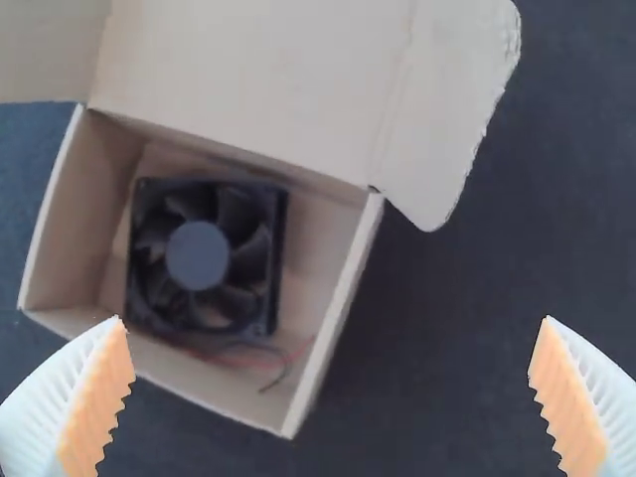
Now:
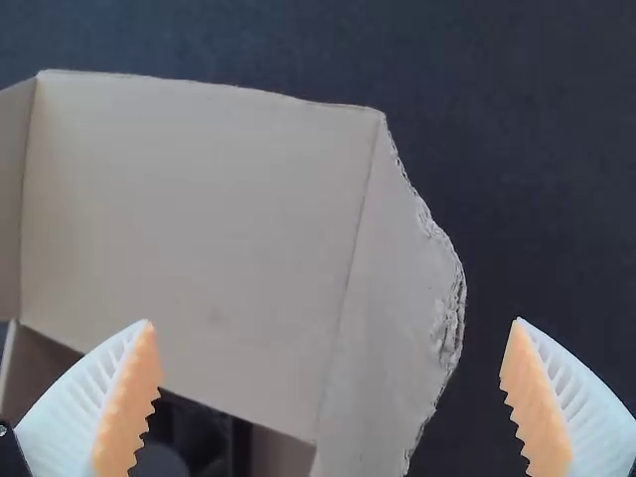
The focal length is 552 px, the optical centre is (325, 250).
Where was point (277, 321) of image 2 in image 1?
[343, 78]
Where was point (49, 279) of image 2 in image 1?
[126, 61]
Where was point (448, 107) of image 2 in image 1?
out of view
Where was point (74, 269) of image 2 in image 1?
[154, 49]
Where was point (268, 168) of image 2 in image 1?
out of view
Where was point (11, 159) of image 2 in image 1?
out of view
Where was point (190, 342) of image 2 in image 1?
[263, 99]
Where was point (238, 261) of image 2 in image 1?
[314, 31]
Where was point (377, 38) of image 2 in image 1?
out of view
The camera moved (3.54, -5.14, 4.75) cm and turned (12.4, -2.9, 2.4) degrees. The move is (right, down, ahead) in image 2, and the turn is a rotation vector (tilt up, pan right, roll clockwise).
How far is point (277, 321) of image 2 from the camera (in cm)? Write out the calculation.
In image 1: (343, 78)
Lens distortion: too large to triangulate
Depth by eye ~ 19.8 cm
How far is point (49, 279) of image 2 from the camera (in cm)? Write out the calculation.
In image 1: (126, 61)
Lens distortion: too large to triangulate
Depth by eye ~ 22.6 cm
